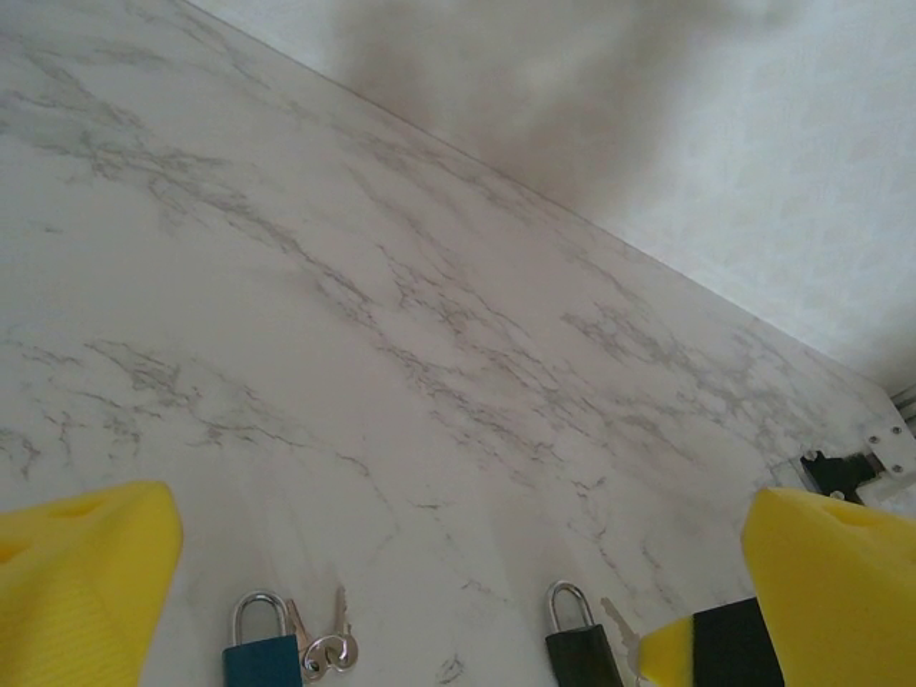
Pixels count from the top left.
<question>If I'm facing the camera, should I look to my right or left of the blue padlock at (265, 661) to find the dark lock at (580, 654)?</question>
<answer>left</answer>
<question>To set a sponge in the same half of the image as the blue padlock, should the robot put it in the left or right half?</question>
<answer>left</answer>
